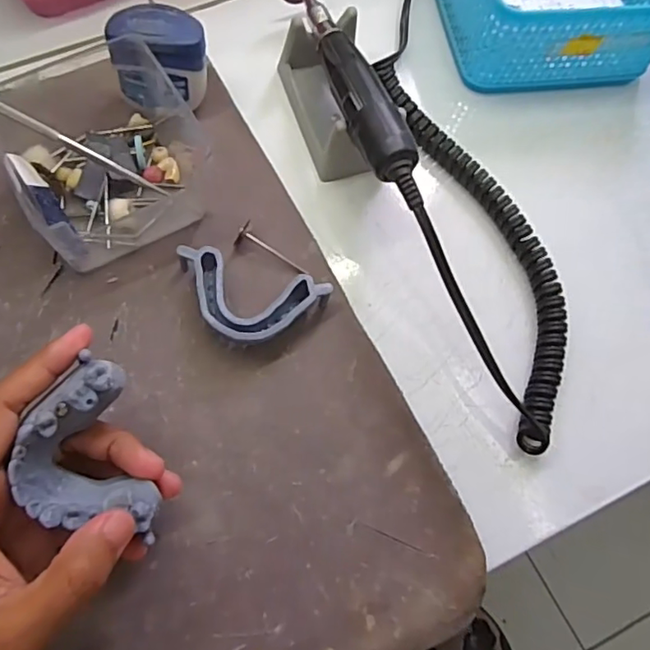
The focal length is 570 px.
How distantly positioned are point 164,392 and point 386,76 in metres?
0.246

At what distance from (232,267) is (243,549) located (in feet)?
0.492

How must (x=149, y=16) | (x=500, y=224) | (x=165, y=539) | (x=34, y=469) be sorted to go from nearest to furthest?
(x=34, y=469) < (x=165, y=539) < (x=149, y=16) < (x=500, y=224)

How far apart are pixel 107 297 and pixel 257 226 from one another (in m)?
0.096

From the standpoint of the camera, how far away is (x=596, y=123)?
0.395 m

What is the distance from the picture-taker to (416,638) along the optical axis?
0.270 m

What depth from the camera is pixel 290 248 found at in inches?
13.03

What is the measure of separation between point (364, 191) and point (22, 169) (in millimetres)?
197

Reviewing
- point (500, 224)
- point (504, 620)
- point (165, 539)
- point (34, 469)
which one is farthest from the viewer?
point (504, 620)

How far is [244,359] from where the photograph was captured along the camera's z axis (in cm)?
30.3

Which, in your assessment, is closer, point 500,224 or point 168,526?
point 168,526

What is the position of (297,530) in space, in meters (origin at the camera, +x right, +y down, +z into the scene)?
(-0.015, 0.099, 0.276)

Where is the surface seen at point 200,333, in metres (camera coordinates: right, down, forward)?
(-0.069, 0.004, 0.305)

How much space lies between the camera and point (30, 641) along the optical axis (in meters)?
0.190

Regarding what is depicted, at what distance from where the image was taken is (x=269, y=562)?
26.9cm

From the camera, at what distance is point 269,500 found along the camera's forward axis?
0.279 metres

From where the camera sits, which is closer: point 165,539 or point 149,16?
point 165,539

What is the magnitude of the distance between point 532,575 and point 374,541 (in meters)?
0.916

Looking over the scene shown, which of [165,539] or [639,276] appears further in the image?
[639,276]

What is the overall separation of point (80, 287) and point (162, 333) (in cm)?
5.5

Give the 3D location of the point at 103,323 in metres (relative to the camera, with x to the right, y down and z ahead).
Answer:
(-0.121, -0.001, 0.297)

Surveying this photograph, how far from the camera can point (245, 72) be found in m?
0.374

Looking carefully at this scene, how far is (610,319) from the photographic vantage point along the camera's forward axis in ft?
1.157
